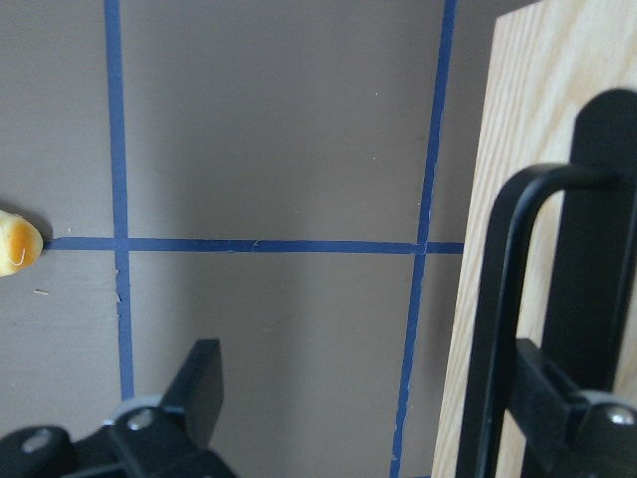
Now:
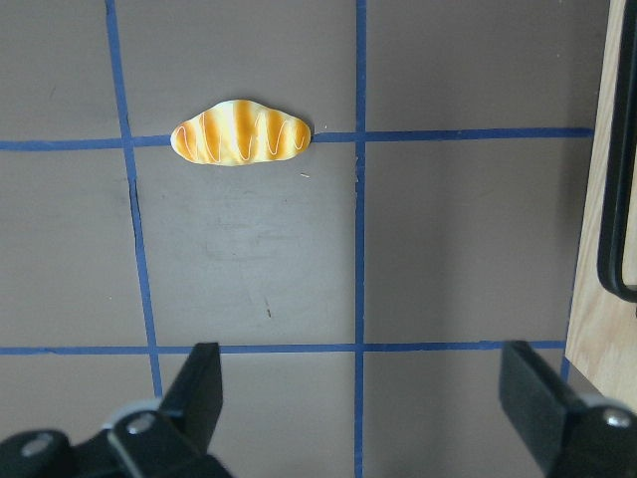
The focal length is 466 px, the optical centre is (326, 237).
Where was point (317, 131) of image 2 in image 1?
[56, 236]
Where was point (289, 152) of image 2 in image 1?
[2, 268]
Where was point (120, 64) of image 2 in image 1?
out of view
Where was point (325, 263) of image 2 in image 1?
[78, 405]
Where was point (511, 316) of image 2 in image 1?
[325, 457]
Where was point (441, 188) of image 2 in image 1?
[234, 310]
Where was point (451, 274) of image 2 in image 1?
[250, 412]
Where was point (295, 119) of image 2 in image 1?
[13, 222]
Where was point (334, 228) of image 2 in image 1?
[89, 360]
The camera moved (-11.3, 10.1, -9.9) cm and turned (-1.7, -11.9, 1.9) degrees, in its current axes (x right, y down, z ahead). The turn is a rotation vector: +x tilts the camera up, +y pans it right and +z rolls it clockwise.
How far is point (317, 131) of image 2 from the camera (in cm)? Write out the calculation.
Same point in image 1: (56, 236)
Lens distortion: small
Without the rotation = (56, 236) rotated by (1.7, 11.9, -1.9) degrees = (173, 229)
Disparity in x = 173 - 317 = -144 px
Pixels from centre = 173 - 326 = -153 px
Depth = (focal length * move right - pixels from centre * move ahead) / disparity = (466 * (-11.3) - (-153) * (-9.9)) / (-144) = (-5265.8 - 1514.7) / (-144) = -6780.5 / (-144) = 47.1 cm
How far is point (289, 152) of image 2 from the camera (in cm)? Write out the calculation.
Same point in image 1: (2, 268)
Lens distortion: small
Without the rotation = (2, 268) rotated by (1.7, 11.9, -1.9) degrees = (130, 260)
Disparity in x = 130 - 289 = -159 px
Pixels from centre = 130 - 326 = -196 px
Depth = (focal length * move right - pixels from centre * move ahead) / disparity = (466 * (-11.3) - (-196) * (-9.9)) / (-159) = (-5265.8 - 1940.4) / (-159) = -7206.2 / (-159) = 45.3 cm
